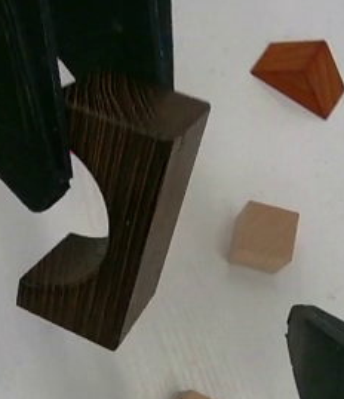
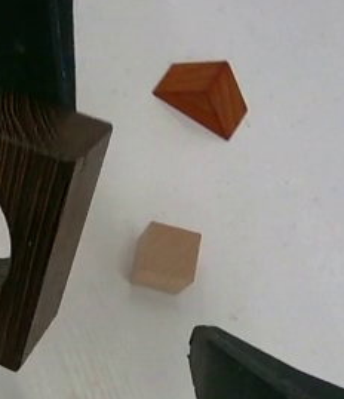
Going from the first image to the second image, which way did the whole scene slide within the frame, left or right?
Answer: left
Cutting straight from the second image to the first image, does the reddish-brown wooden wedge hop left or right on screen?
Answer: right
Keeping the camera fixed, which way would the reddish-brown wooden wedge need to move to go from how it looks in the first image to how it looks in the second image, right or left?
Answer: left
